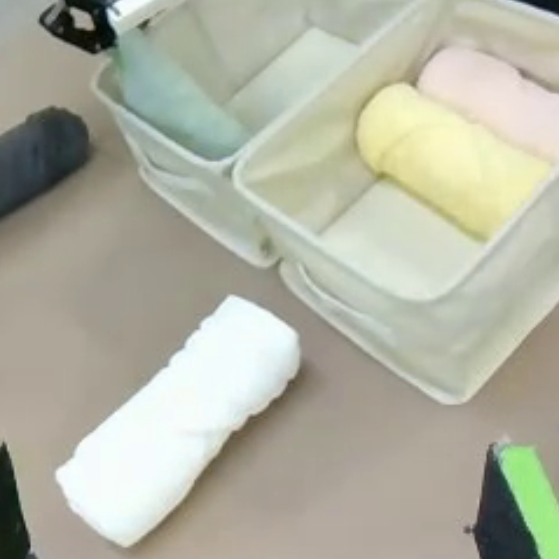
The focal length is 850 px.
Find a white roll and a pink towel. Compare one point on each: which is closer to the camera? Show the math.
White roll: at (134, 468), depth: about 61.7 cm
Pink towel: at (473, 83), depth: about 71.9 cm
Depths: 61.7 < 71.9
Closer to the camera: white roll
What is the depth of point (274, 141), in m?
0.680
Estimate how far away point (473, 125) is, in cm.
69.6
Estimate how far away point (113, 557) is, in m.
0.656
